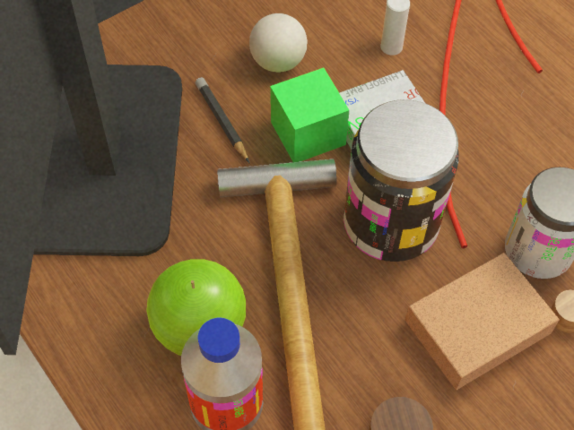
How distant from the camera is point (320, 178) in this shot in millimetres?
897

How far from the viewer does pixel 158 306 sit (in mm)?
778

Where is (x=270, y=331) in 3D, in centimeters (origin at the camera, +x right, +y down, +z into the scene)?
(-1.4, 10.1, 83.9)

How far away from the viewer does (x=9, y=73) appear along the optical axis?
25.53 inches

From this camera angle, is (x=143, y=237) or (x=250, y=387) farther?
(x=143, y=237)

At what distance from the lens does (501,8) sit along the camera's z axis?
103.3 centimetres

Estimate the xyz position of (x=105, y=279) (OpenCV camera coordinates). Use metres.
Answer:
(-0.163, 0.058, 0.864)

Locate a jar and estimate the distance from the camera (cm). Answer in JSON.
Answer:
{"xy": [400, 179], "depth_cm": 76.4}

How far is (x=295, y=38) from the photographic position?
949 mm

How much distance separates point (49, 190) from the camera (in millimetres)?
901

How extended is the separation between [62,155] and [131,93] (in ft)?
0.316

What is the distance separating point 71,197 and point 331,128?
252 millimetres

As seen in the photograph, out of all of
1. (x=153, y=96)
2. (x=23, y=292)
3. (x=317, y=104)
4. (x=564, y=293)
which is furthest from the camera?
(x=153, y=96)

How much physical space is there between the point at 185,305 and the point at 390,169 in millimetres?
196

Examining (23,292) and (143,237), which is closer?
(23,292)

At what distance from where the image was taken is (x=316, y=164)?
2.951ft

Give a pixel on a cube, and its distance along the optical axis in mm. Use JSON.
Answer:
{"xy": [308, 115], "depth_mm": 893}

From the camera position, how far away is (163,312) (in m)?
0.774

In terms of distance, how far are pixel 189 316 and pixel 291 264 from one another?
4.65 inches
